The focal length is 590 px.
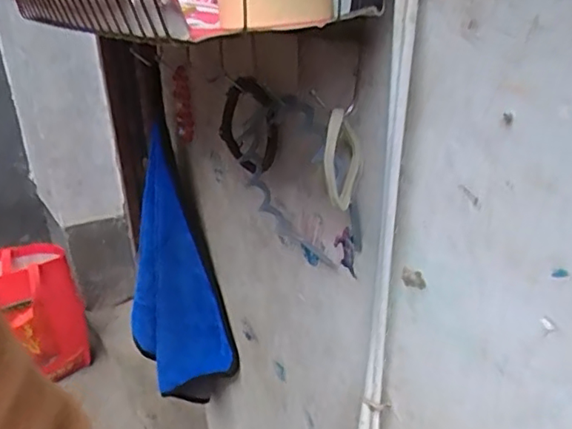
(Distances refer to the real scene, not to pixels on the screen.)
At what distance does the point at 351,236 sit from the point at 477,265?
0.391ft

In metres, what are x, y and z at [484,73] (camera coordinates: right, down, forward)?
(0.102, -0.072, 0.304)

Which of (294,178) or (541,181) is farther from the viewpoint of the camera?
(294,178)

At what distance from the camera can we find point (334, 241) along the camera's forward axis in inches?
18.67

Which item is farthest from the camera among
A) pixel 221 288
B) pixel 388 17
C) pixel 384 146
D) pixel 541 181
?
pixel 221 288

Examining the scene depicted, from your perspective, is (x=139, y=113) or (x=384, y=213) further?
(x=139, y=113)

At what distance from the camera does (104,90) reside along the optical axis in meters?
1.596

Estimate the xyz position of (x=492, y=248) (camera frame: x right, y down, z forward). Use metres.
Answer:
(0.116, 0.019, 0.334)

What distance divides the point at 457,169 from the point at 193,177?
1.343 feet

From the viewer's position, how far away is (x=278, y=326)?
24.25 inches

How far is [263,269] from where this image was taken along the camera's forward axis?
0.603m

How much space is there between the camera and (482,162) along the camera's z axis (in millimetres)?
320

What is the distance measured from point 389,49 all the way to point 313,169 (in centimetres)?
14.2

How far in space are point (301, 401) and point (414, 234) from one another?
311 millimetres

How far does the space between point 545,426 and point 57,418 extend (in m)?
0.273

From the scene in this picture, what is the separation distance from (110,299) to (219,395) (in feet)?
3.795

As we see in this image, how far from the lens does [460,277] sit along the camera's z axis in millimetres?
367

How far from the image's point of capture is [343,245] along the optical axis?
0.466m

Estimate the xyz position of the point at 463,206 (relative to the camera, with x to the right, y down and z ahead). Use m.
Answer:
(0.102, -0.004, 0.341)

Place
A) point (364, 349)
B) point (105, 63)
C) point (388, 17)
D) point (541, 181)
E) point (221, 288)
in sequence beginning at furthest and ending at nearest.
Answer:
point (105, 63) → point (221, 288) → point (364, 349) → point (388, 17) → point (541, 181)

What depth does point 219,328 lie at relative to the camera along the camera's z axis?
749 millimetres

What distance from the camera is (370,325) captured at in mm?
461

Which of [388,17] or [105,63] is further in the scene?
[105,63]
